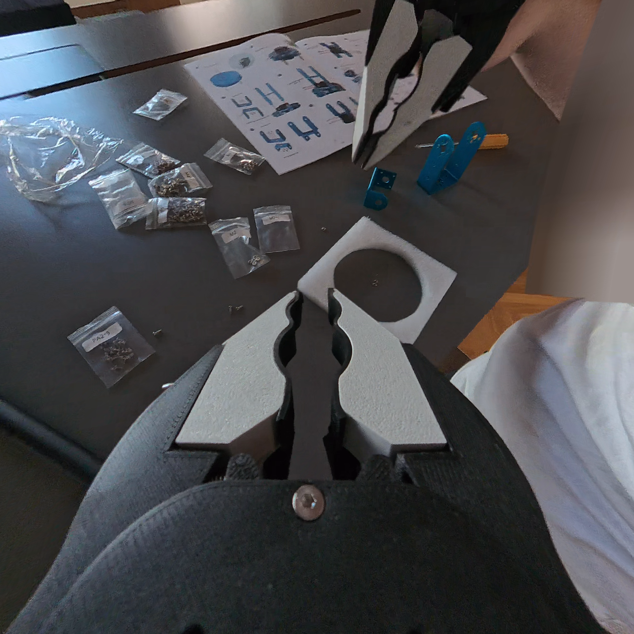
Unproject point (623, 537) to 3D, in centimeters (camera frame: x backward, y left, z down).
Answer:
(-19.0, -21.9, 15.8)

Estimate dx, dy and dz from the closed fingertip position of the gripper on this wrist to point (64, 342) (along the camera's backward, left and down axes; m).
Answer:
(-0.063, 0.204, 0.035)

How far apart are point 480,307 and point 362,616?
0.939 ft

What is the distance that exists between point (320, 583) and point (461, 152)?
16.57 inches

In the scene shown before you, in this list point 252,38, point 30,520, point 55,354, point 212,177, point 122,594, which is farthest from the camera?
point 252,38

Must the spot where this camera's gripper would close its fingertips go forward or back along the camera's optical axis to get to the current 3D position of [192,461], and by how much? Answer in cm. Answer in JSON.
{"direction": "back", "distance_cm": 9.2}

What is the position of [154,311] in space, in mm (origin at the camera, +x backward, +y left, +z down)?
(-235, 144, -5)

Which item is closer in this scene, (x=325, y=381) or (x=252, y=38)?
(x=325, y=381)

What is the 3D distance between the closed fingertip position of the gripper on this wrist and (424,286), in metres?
0.15

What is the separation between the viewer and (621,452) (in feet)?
0.60

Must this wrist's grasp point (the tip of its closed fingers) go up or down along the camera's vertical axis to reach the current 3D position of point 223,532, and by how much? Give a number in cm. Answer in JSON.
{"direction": "down", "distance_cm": 5.2}

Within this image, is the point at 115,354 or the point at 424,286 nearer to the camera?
the point at 115,354

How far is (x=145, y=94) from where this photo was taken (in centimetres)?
37.2

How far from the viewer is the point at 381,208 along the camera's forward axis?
0.32 metres

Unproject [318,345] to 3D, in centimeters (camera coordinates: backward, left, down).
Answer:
(-23.6, -0.1, 2.6)

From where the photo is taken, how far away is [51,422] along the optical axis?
0.19m

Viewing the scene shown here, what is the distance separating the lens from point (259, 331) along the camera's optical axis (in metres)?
0.10

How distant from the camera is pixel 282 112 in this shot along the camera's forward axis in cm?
37.8

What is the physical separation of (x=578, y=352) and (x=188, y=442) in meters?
0.31

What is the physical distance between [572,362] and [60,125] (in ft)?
1.97

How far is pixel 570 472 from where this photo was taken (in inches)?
8.48

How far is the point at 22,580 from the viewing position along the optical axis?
15.5 cm

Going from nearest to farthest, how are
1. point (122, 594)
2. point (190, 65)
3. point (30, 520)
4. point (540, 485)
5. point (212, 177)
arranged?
point (122, 594)
point (30, 520)
point (540, 485)
point (212, 177)
point (190, 65)

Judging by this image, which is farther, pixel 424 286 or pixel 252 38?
pixel 252 38

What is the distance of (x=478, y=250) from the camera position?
0.998ft

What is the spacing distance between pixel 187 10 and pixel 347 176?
0.51 metres

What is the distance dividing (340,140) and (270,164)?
105 mm
